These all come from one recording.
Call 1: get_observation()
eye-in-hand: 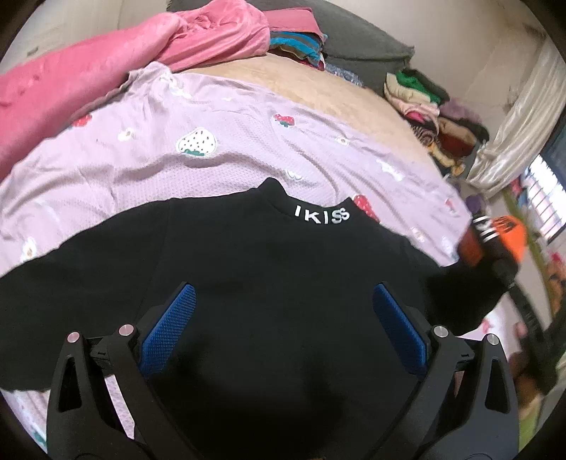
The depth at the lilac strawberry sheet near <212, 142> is 29.2 cm.
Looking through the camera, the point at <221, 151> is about 28.1 cm away.
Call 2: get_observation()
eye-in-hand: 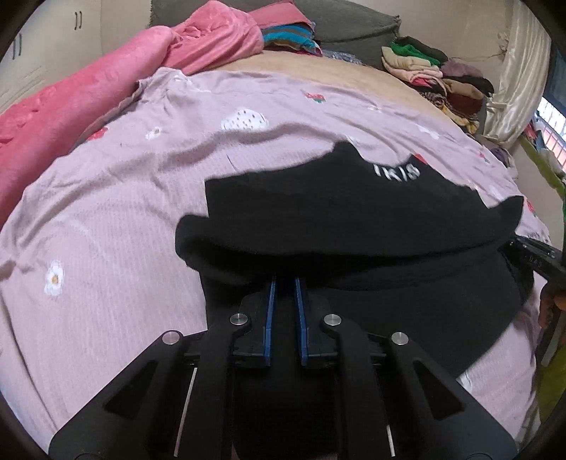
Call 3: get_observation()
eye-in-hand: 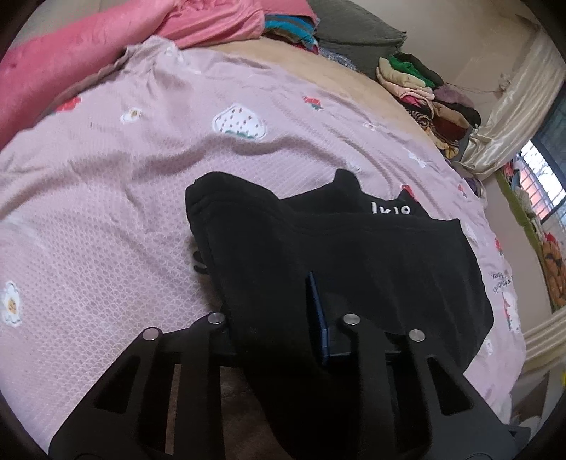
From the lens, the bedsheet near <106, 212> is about 11.7 cm away.
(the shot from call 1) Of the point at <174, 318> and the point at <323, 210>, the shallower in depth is the point at <174, 318>.
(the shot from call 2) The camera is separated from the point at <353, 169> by 21.8 cm.
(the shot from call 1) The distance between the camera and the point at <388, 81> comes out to 141.0 cm.
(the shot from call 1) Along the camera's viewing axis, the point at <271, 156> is 33.9 cm out.
